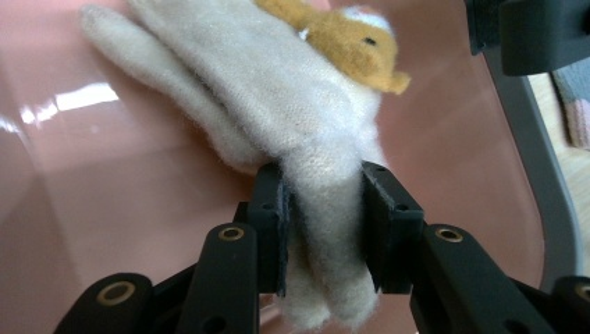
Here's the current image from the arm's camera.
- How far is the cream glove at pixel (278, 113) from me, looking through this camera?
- approx. 8.5 cm
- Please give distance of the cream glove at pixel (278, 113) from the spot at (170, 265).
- approx. 9.7 cm
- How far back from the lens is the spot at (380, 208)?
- approx. 7.7 cm
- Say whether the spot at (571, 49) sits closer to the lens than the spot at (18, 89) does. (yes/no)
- yes
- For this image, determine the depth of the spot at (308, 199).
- approx. 8.2 cm
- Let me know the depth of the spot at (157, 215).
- approx. 14.0 cm
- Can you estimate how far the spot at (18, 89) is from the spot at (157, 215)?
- approx. 7.5 cm
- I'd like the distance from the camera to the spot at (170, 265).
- approx. 14.0 cm
